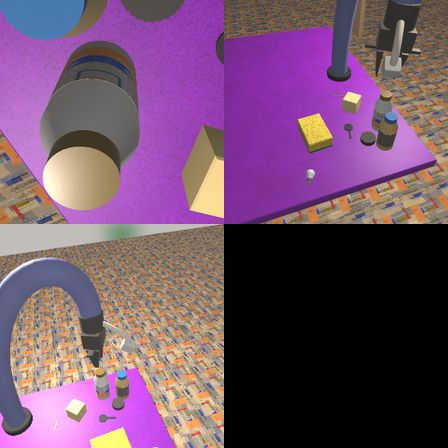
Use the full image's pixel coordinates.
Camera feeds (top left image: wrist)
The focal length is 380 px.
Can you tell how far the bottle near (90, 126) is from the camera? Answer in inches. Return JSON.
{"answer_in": 6}

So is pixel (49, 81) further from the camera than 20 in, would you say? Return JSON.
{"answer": false}

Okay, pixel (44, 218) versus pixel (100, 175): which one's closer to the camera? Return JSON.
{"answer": "pixel (100, 175)"}

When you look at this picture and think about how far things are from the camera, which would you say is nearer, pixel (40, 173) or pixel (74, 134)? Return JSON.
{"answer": "pixel (74, 134)"}

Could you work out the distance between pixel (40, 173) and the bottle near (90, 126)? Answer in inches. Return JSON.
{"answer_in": 6}

